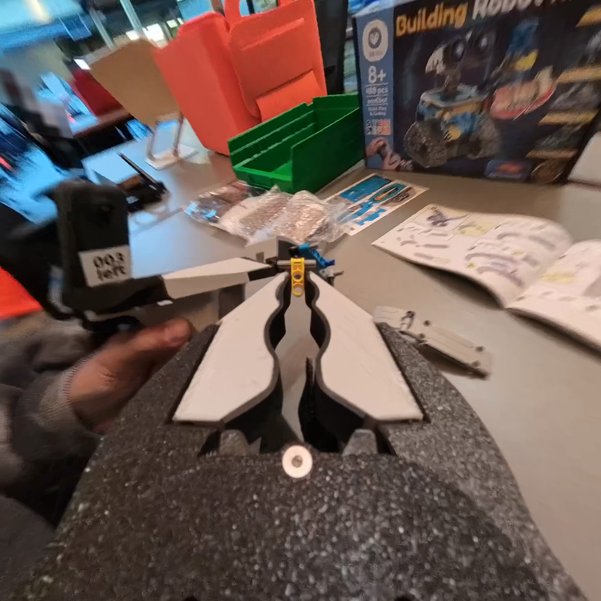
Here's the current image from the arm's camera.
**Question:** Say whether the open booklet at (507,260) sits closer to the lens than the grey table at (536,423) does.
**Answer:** No

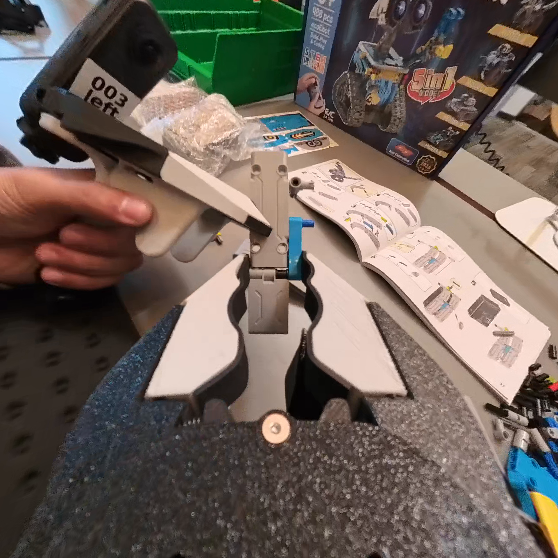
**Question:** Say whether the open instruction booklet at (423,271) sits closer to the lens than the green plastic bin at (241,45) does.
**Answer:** Yes

